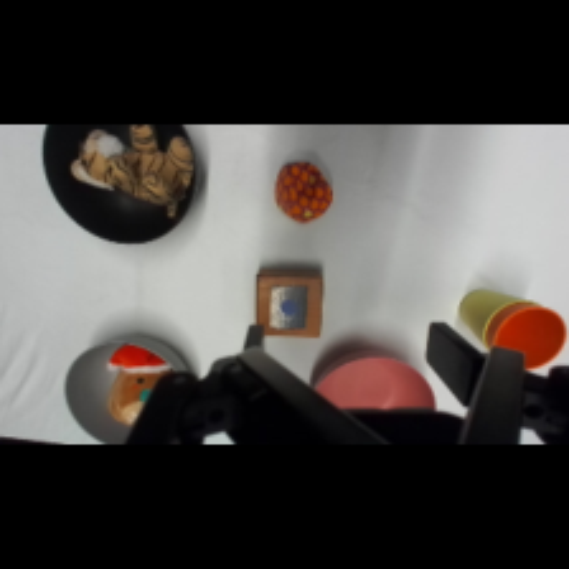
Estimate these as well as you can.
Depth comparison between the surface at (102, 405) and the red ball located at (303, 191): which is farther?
The surface at (102, 405)

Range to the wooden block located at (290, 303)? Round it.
41 cm

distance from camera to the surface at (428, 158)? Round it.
40 cm

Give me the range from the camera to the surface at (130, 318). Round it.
47 cm

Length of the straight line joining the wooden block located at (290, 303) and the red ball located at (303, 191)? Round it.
14 cm

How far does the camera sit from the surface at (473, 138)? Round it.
39 cm

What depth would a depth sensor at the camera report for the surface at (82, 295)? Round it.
46 cm

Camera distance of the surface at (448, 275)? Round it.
44 cm

